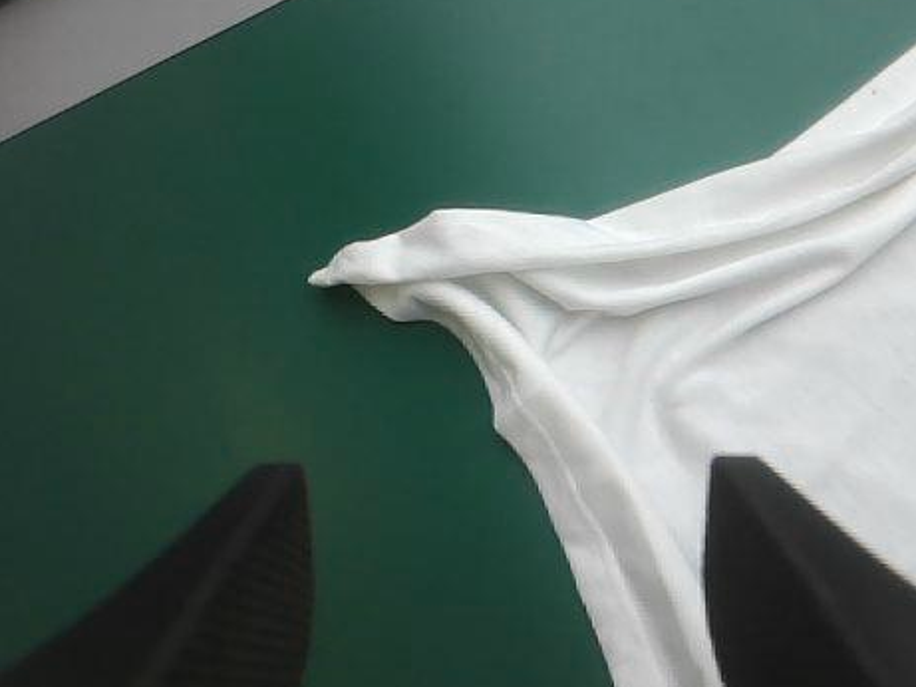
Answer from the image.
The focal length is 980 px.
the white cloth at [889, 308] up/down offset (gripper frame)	99 millimetres down
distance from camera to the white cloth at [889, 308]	439 millimetres
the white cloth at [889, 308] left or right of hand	right
